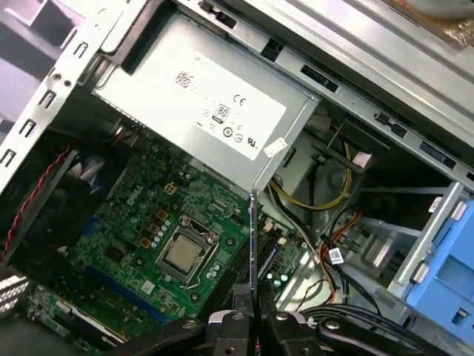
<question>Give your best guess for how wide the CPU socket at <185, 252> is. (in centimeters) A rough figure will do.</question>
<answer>About 5 cm across.</answer>
